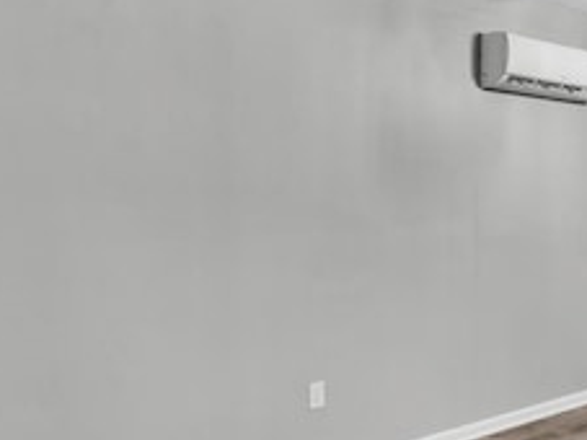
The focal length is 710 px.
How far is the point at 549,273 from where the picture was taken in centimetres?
401

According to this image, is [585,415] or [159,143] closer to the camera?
[159,143]

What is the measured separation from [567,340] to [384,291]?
143cm

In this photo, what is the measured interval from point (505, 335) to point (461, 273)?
1.65ft

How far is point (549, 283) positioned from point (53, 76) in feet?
9.05

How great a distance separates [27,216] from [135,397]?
76 centimetres

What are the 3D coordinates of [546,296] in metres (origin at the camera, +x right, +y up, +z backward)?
(1.49, -0.46, -4.01)

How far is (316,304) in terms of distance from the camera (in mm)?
3264

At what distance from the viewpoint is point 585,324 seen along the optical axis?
418 centimetres

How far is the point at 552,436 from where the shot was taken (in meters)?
3.67

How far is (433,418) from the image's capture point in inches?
142

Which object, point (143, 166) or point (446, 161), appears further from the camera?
point (446, 161)

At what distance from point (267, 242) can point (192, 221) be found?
33 centimetres

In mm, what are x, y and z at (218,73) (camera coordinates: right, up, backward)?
(-270, 586, -3017)

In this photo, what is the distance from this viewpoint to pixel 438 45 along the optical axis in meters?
3.58

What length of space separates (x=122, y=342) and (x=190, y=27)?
1.22 metres

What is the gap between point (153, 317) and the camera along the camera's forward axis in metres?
2.92

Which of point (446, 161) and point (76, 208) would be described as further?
point (446, 161)

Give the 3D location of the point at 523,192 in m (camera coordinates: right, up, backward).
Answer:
(1.31, 0.15, -3.91)

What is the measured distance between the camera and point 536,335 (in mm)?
3970

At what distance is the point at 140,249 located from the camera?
2.90m
